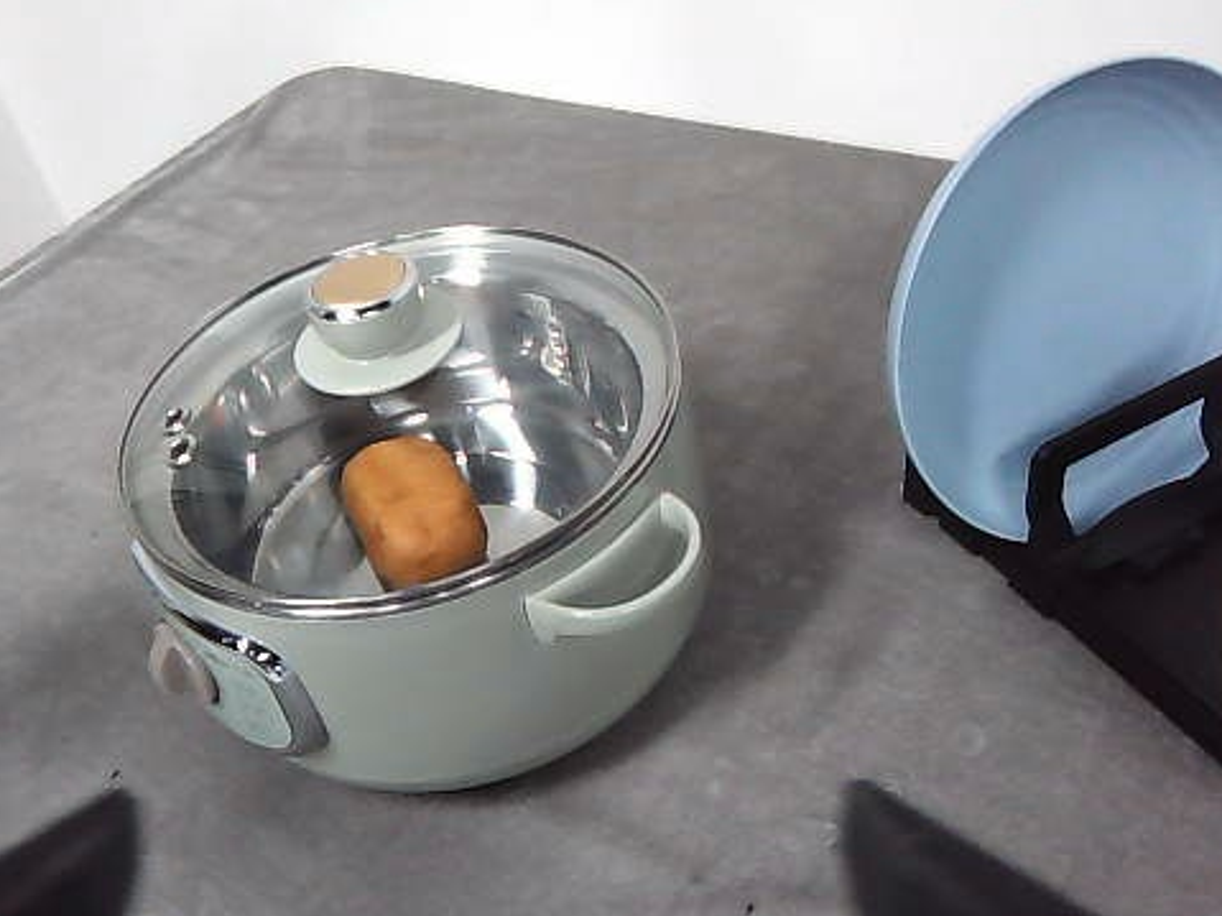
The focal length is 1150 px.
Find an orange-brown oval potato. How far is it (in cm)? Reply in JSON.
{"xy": [409, 503], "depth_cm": 49.3}
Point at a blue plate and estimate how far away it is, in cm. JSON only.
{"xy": [1100, 248], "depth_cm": 49.2}
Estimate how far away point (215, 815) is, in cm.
52.3
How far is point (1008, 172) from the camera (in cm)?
45.7
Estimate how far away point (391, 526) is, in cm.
49.2
